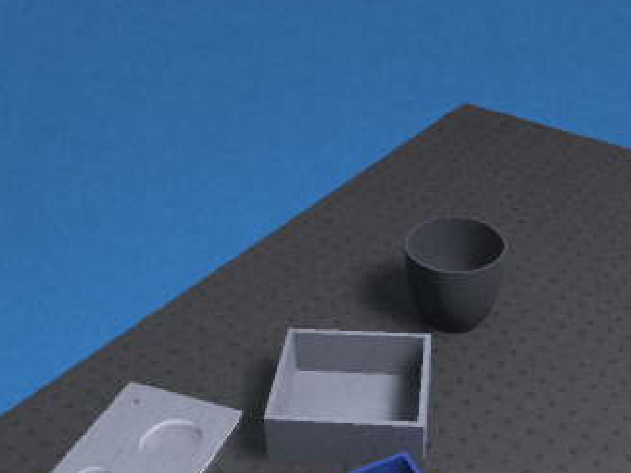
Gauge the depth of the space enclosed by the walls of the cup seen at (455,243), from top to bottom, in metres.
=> 0.068 metres
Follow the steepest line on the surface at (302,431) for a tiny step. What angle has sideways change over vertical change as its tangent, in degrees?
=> 1 deg
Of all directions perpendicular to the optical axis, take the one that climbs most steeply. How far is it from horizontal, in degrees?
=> 57 deg
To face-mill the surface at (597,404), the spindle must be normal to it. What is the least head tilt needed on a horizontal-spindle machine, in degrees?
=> 90 deg
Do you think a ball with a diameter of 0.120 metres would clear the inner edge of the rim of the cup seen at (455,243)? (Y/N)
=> N
